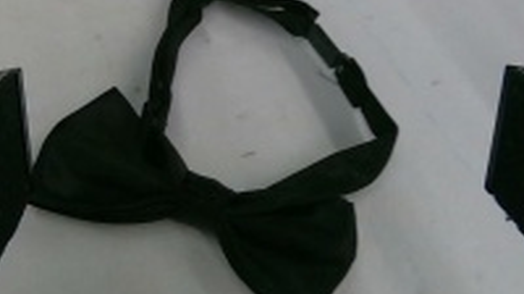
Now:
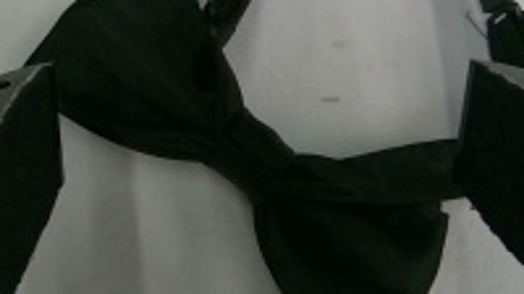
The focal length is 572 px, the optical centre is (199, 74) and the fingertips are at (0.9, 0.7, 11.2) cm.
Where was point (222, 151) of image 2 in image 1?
[183, 201]
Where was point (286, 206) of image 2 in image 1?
[239, 222]
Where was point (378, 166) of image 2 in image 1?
[295, 183]
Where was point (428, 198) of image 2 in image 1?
[336, 194]
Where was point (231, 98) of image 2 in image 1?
[180, 165]
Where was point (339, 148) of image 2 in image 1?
[266, 182]
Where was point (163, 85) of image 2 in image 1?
[127, 170]
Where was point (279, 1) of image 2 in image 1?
[191, 98]
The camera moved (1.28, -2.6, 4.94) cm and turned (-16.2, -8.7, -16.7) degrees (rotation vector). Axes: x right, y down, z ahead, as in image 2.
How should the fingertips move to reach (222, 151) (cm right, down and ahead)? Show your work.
Same point in image 1: (183, 201)
Lens distortion: small
With the camera's turn undone = (183, 201) rotated by (16.2, 8.7, 16.7) degrees = (257, 42)
Disparity in y = 42 - 151 = -109 px
Pixels from centre = 42 - 74 = -32 px
Depth = (focal length * move down - pixels from centre * move ahead) / disparity = (572 * (-2.6) - (-32) * 4.94) / (-109) = (-1487.2 - (-158.08)) / (-109) = -1329.12 / (-109) = 12.2 cm
Right of the camera = (x - centre x) * depth / focal length = (222 - 199) * 12.2 / 572 = 0.5 cm
Down from the camera = (y - centre y) * depth / focal length = (151 - 74) * 12.2 / 572 = 1.6 cm
Offset = (right, down, depth) - fingertips = (0.5, 1.6, 12.2) - (0.9, 0.7, 11.2) = (-0.4, 0.9, 1.0) cm
Between the fingers? maybe
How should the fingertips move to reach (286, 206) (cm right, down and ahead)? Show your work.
Same point in image 1: (239, 222)
Lens distortion: small
With the camera's turn undone = (239, 222) rotated by (16.2, 8.7, 16.7) degrees = (304, 78)
Disparity in y = 78 - 206 = -128 px
Pixels from centre = 78 - 74 = 4 px
Depth = (focal length * move down - pixels from centre * move ahead) / disparity = (572 * (-2.6) - 4 * 4.94) / (-128) = (-1487.2 - 19.76) / (-128) = -1506.96 / (-128) = 11.8 cm
Right of the camera = (x - centre x) * depth / focal length = (286 - 199) * 11.8 / 572 = 1.8 cm
Down from the camera = (y - centre y) * depth / focal length = (206 - 74) * 11.8 / 572 = 2.7 cm
Offset = (right, down, depth) - fingertips = (1.8, 2.7, 11.8) - (0.9, 0.7, 11.2) = (0.9, 2.0, 0.6) cm
Between the fingers? no
